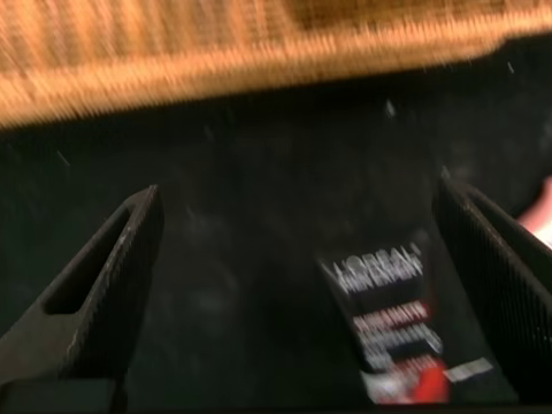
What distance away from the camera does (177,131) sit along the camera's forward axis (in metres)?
0.23

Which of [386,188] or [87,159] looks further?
[386,188]

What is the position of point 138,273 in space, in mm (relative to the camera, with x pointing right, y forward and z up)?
(-37, 98, -18)

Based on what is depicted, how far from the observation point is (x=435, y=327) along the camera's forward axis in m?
0.27

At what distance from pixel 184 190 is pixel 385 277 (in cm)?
14.0

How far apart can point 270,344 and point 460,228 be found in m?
0.18

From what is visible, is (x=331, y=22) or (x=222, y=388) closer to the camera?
(x=331, y=22)

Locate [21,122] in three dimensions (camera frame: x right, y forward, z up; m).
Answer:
(-0.149, 0.212, 0.050)

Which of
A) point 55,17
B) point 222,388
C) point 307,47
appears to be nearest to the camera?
point 307,47

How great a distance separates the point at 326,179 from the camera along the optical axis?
0.790 feet

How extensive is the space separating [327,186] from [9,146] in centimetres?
19.3

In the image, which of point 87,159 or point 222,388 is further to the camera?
point 222,388

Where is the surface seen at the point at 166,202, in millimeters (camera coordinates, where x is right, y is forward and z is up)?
(-68, 229, 3)

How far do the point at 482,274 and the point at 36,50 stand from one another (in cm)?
24.2

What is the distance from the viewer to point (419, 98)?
243 mm

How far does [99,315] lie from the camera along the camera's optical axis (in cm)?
7.6

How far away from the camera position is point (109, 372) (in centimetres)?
8.0

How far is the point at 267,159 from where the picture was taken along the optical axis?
23.4 centimetres

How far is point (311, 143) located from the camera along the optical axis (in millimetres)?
237

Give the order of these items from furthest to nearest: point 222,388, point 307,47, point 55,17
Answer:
point 222,388 → point 55,17 → point 307,47

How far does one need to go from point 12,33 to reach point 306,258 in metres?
0.22

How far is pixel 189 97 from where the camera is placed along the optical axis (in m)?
0.22

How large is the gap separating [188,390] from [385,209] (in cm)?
17.7
